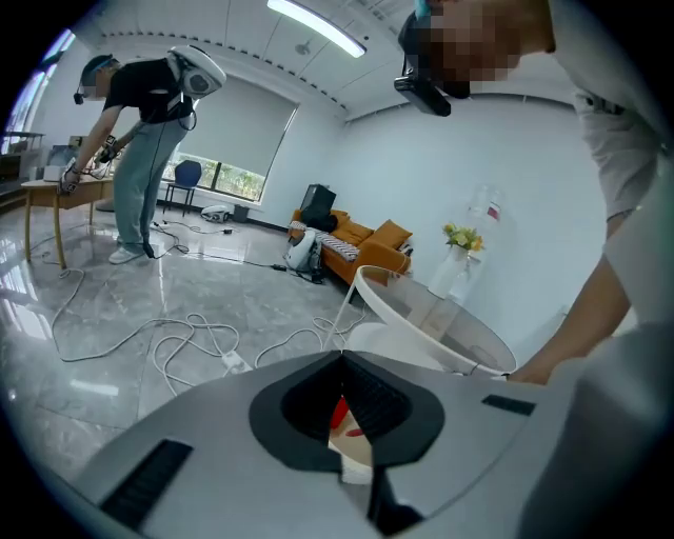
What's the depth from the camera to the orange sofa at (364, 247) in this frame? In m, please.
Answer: 1.167 m
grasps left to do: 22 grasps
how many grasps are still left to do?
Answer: there are 22 grasps left to do.
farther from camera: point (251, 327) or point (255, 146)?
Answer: point (255, 146)
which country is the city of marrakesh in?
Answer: marrakesh is in morocco.
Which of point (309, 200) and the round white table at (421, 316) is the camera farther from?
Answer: point (309, 200)
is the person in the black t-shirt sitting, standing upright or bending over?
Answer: bending over
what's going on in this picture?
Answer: a fisheye view of a bright room where two people wearing headgear are working with their hands, with cables on the shiny floor and a couch by the wall.
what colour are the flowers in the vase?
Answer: mostly yellow
